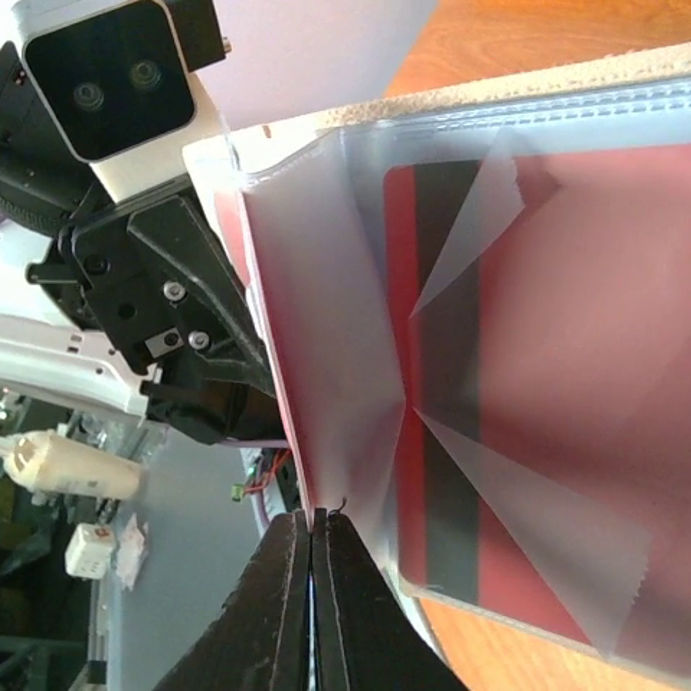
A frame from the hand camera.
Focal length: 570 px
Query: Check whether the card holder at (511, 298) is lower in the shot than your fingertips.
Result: no
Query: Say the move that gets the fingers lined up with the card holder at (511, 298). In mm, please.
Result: 33 right / 38 up
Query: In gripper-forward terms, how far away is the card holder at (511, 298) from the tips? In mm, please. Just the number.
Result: 16
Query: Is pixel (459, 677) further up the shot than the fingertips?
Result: no
